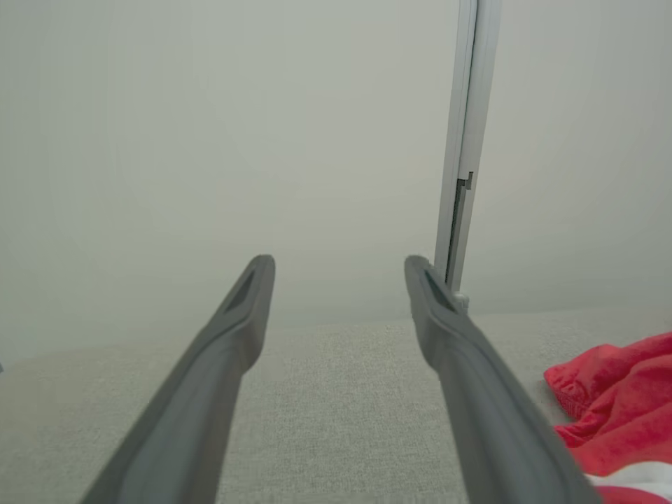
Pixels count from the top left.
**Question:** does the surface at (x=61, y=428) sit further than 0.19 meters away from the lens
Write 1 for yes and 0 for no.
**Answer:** 1

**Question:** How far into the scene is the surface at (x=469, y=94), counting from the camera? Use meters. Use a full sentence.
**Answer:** Measured from the camera, the surface at (x=469, y=94) is 0.581 meters away.

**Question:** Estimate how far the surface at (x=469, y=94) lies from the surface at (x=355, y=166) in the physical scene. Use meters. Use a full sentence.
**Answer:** The distance of the surface at (x=355, y=166) from the surface at (x=469, y=94) is about 0.235 meters.

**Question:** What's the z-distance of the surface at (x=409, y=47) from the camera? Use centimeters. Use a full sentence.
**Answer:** The estimated depth of the surface at (x=409, y=47) from the camera is 54.4 centimeters.

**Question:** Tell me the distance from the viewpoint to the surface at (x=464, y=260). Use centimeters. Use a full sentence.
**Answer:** The distance from the camera to the surface at (x=464, y=260) is 70.3 centimeters.

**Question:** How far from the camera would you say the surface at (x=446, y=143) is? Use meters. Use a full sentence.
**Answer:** The surface at (x=446, y=143) appears at a camera distance of 0.607 meters.

